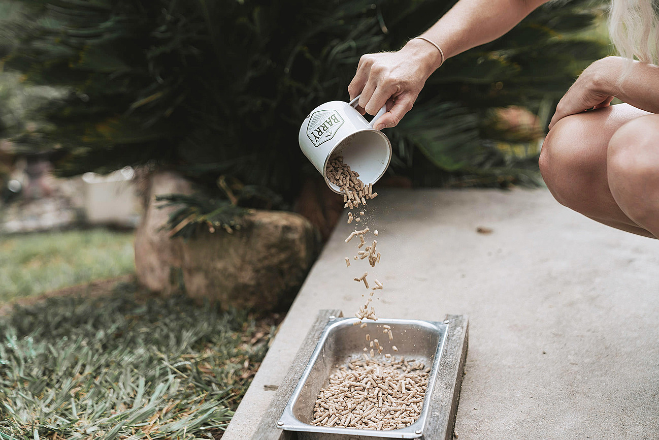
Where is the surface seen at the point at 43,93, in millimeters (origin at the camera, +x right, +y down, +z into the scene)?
(-3487, -1547, 6754)

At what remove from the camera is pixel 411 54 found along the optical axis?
129 cm

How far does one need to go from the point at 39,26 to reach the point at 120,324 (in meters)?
1.58

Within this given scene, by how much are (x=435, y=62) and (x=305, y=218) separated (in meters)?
1.42

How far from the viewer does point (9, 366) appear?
1.68 metres

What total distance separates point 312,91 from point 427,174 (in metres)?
0.87

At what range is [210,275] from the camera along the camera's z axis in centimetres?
220

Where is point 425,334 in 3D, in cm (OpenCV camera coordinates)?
(26, 31, 151)

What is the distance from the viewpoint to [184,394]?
1.53 meters

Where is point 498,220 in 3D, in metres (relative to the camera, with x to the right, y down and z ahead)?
(0.76, 0.00, 2.47)

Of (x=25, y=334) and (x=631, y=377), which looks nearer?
(x=631, y=377)

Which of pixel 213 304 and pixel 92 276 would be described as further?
pixel 92 276

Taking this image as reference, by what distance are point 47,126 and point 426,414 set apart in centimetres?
257

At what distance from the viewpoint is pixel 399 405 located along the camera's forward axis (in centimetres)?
134

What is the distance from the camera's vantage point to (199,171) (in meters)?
2.47

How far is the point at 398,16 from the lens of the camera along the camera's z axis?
2.44m

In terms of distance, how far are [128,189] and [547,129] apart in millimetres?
3832

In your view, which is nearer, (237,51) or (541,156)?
(541,156)

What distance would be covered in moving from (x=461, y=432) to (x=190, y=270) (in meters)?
1.35

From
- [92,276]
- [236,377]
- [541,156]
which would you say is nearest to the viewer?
[541,156]

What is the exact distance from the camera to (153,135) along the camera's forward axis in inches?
97.6

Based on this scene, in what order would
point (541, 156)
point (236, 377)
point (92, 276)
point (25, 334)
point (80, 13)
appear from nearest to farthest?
1. point (541, 156)
2. point (236, 377)
3. point (25, 334)
4. point (80, 13)
5. point (92, 276)

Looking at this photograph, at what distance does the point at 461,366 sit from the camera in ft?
4.65
